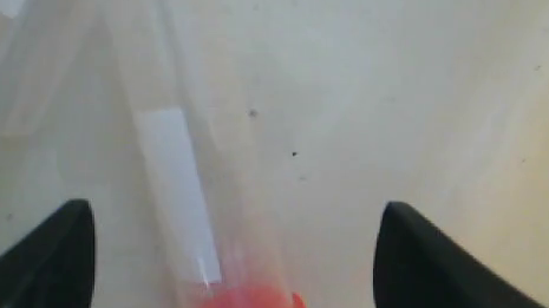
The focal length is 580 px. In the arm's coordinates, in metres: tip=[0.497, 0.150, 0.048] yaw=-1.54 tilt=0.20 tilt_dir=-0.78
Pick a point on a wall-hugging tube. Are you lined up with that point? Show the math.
Wall-hugging tube: pixel (252, 302)
Spot straight below the gripper: (220, 179)
Error right in the picture: about 0.009 m
Error up in the picture: about -0.033 m
Picture right, in the arm's axes = (cos(yaw), sin(yaw)) = (cos(-1.54), sin(-1.54)) = (0.031, -1.000)
Picture up, in the arm's axes = (-sin(yaw), cos(yaw)) = (1.000, 0.031)
Move = error right * picture right + error up * picture up = 0.009 * (0.031, -1.000) + (-0.033) * (1.000, 0.031) = (-0.033, -0.010) m
Target = tip + move = (0.497, 0.150) + (-0.033, -0.010) = (0.464, 0.140) m
Length of the move = sqrt((-0.033)^2 + (-0.010)^2) = 0.034 m
Lined up (within 0.02 m)? 0.034 >= 0.02, so no
